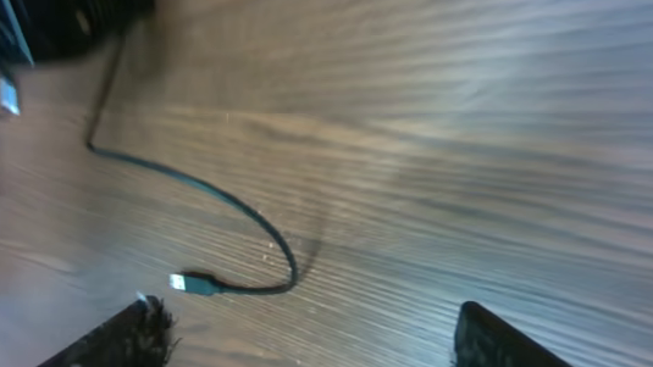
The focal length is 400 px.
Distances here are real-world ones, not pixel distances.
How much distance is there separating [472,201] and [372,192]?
0.051 meters

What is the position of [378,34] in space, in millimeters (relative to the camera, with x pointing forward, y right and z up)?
(198, 26, 75)

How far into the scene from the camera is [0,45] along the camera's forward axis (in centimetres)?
19.4

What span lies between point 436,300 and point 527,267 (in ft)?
0.159

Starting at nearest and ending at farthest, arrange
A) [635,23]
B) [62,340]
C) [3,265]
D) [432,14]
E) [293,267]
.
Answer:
[635,23] → [432,14] → [293,267] → [62,340] → [3,265]

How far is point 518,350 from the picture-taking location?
0.231ft

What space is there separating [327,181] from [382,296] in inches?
2.83

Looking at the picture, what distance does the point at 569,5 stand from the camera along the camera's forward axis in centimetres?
15.7

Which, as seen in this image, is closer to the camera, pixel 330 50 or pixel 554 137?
pixel 554 137

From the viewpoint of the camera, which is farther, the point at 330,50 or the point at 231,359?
the point at 231,359

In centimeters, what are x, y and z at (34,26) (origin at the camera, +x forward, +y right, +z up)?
(18.9, -14.4, 7.8)

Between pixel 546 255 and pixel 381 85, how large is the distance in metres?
0.110

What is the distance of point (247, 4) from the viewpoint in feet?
0.768

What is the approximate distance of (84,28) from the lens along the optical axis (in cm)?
22.1

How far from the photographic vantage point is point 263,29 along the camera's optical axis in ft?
0.761

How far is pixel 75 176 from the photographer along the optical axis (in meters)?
0.366

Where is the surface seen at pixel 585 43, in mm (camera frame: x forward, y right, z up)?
(157, 103, 56)

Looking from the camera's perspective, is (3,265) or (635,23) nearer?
(635,23)

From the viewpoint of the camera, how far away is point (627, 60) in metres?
0.152

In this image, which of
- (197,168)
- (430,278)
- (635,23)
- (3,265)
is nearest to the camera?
(635,23)

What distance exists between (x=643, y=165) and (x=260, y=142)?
0.190m

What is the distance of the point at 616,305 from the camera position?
0.168m

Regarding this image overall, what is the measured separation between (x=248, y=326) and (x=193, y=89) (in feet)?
0.560
